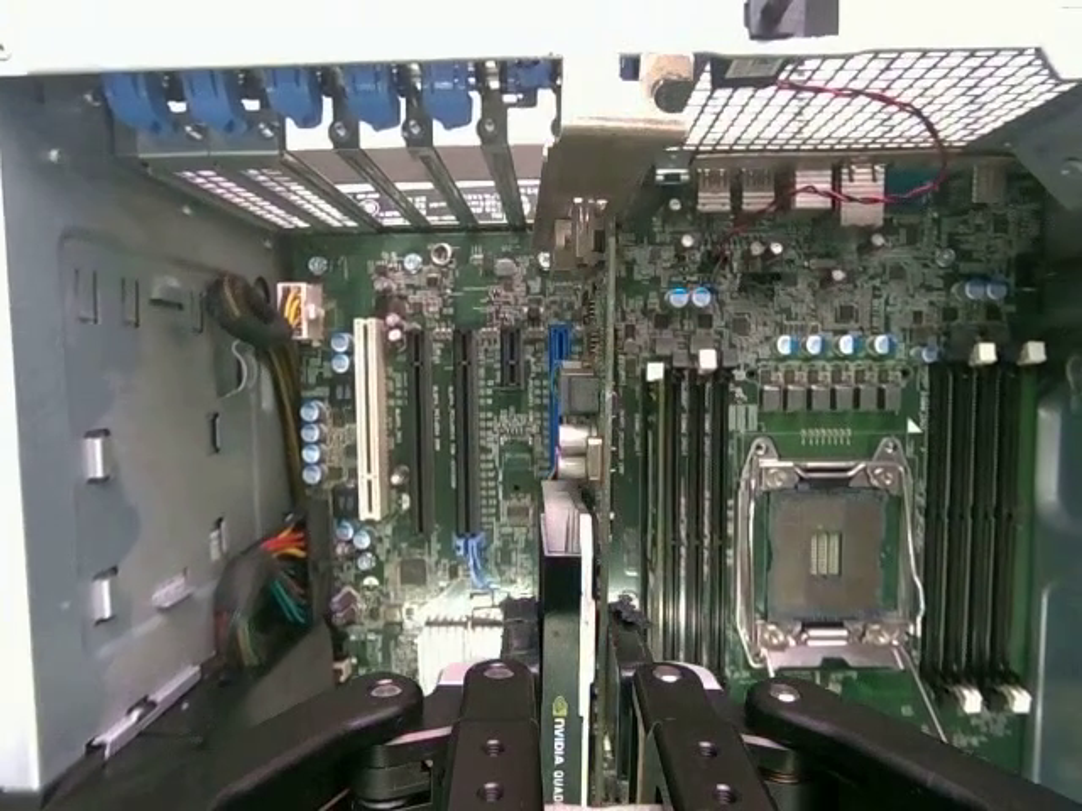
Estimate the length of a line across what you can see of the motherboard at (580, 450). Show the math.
True size: about 31.6 cm
Edges: (303, 439), (1029, 470)
Size in pixels = sqrt((1029 - 303)^2 + (470 - 439)^2) = 727 px
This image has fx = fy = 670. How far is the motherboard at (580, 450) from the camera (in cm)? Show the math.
Depth = focal length * true size / size in pixels = 670 * 31.6 / 727 = 29.1 cm
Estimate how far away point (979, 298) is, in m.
0.277
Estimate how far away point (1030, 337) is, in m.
0.280
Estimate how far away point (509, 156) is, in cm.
19.3
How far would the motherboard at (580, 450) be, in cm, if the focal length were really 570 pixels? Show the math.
Depth = focal length * true size / size in pixels = 570 * 31.6 / 727 = 24.8 cm
